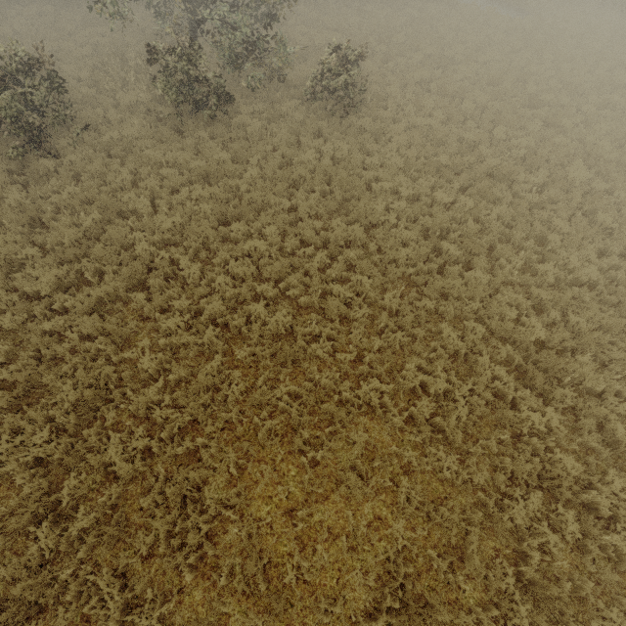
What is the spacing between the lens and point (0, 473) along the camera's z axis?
5.92m

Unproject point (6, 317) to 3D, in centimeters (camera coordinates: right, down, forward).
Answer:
(-731, 10, 746)

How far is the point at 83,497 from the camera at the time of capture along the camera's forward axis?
5824 mm

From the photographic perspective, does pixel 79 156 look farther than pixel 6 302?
Yes

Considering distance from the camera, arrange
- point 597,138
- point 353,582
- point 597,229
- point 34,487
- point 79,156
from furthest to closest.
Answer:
point 597,138 → point 79,156 → point 597,229 → point 34,487 → point 353,582

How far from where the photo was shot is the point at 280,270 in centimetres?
852

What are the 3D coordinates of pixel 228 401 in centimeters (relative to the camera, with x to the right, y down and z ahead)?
(-182, 191, 675)

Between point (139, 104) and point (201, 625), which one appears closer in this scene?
point (201, 625)

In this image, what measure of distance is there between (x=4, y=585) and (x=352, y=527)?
586cm

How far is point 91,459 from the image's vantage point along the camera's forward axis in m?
5.77

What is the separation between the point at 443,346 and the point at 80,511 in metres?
8.11

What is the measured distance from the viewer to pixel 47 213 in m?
9.45

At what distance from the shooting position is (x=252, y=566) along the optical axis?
16.7 feet

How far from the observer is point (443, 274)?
8336mm

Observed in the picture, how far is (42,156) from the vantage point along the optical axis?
10734 mm

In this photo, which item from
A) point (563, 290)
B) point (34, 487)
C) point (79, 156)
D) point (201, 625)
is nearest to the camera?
point (201, 625)

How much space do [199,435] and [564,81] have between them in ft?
76.1

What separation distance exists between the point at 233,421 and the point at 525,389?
646 centimetres

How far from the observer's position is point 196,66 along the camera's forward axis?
35.7ft

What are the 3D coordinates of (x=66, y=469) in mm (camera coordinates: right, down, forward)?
(-4673, 2952, 5922)

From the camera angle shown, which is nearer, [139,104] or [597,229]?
[597,229]

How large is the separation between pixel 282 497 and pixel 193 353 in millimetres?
3679

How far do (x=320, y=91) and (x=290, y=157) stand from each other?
384cm
